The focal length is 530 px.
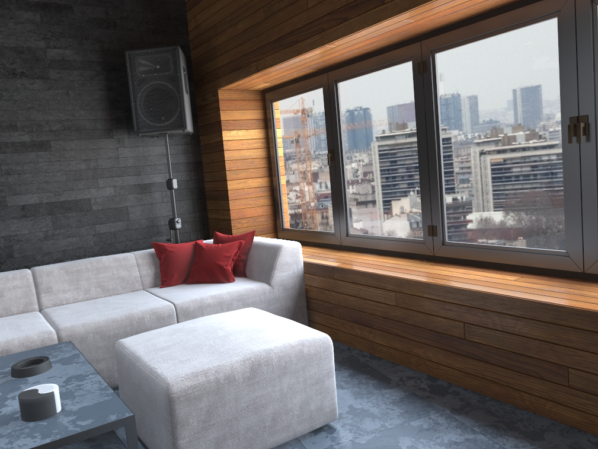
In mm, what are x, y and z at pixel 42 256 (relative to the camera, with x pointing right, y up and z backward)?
(-2124, -265, -4350)

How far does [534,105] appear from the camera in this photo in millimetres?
2703

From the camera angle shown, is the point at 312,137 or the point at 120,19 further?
the point at 120,19

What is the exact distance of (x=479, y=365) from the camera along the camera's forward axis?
2623 millimetres

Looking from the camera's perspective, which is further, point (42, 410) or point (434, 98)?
point (434, 98)

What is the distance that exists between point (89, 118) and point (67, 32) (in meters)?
0.71

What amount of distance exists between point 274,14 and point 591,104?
2.21 metres

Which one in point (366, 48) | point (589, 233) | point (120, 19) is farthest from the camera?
point (120, 19)

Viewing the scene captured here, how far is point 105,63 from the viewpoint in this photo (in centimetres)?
457

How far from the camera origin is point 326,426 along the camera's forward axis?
2.45 metres

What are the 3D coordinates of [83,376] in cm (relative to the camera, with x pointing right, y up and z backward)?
(-89, -62, -216)

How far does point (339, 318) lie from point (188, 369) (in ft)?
5.37

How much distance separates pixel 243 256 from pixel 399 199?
48.6 inches

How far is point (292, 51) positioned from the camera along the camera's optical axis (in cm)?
361

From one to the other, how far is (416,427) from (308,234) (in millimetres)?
2371

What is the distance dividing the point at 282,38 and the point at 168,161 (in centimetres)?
156

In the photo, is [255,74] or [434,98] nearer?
[434,98]

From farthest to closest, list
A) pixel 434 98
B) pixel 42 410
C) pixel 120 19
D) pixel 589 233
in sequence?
pixel 120 19 → pixel 434 98 → pixel 589 233 → pixel 42 410

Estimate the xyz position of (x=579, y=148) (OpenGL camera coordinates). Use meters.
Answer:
(1.35, 0.37, -2.53)

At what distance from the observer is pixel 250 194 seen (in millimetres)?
4843

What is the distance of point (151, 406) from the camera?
216 cm

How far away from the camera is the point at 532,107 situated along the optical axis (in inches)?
107

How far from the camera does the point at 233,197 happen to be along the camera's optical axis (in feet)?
15.6
